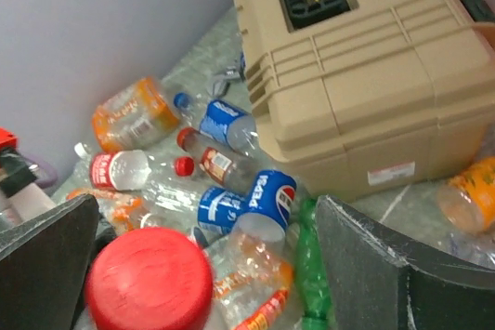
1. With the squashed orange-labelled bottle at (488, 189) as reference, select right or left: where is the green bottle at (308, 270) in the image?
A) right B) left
B) left
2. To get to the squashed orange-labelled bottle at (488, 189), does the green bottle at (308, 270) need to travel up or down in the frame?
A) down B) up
B) up
